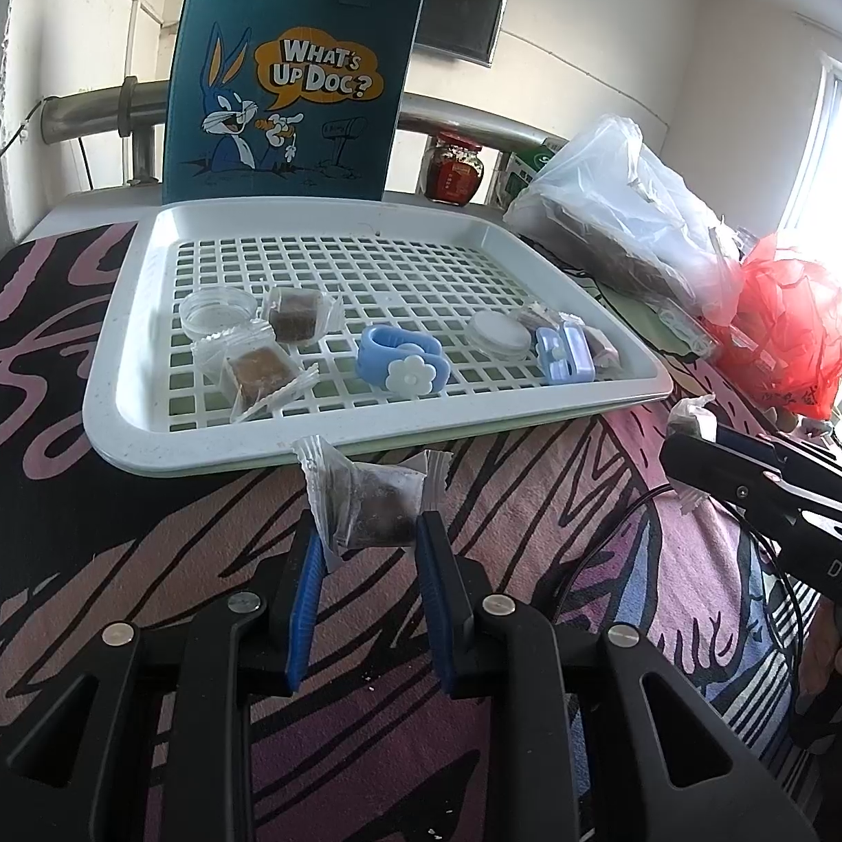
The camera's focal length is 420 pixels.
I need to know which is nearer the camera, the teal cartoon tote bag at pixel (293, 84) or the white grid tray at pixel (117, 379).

The white grid tray is closer.

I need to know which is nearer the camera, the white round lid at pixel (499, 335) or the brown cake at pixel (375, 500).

The brown cake is closer.

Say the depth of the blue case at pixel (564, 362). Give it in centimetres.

The camera is 21.4cm from the blue case at pixel (564, 362).

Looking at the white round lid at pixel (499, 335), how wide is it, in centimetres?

Somewhere near 3.9cm.

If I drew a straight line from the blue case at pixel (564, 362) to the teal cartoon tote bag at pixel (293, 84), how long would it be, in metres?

Roughly 0.397m.

